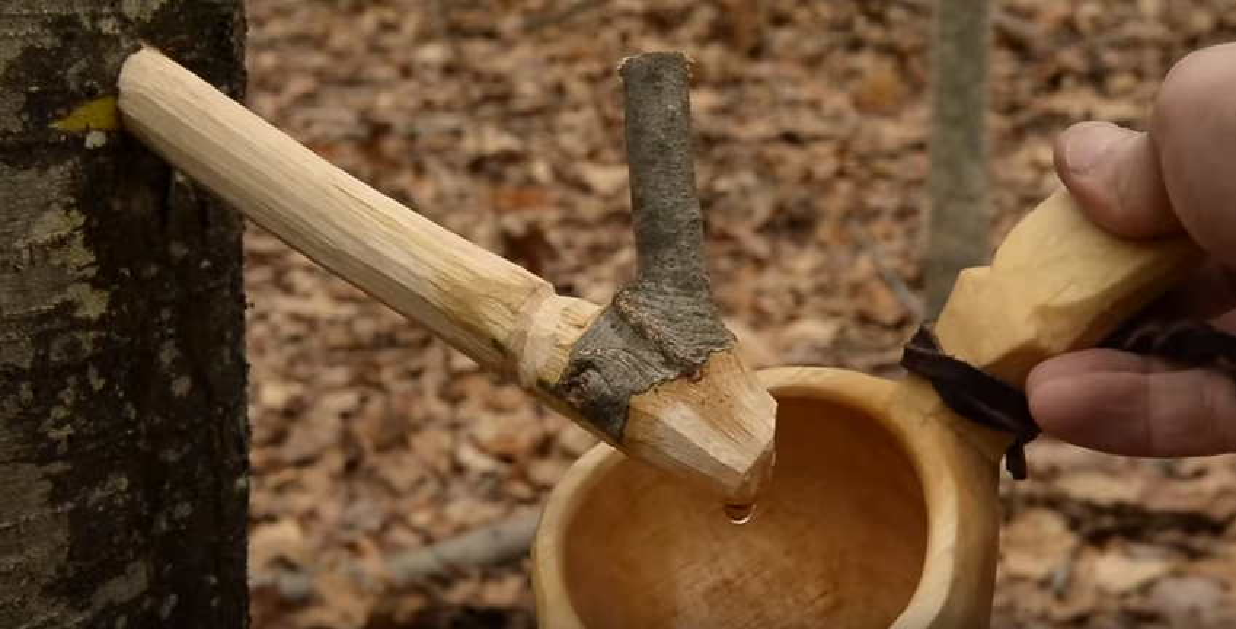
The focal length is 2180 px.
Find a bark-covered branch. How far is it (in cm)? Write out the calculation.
Pixel: (664, 256)
Endpoints: (618, 437), (673, 53)
Size in pixels = √((673 − 618)² + (437 − 53)²) = 388 px
Real size ≈ 7.6 cm
Depth = focal length × real size ÷ size in pixels = 2180 × 7.6 ÷ 388 = 42.7 cm
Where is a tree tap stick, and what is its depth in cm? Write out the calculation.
Pixel: (491, 299)
Endpoints: (124, 95), (770, 398)
Size in pixels = √((770 − 124)² + (398 − 95)²) = 714 px
Real size ≈ 14.0 cm
Depth = focal length × real size ÷ size in pixels = 2180 × 14.0 ÷ 714 = 42.7 cm
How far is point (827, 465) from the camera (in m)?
0.504
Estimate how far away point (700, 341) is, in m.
0.424
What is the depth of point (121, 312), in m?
0.476
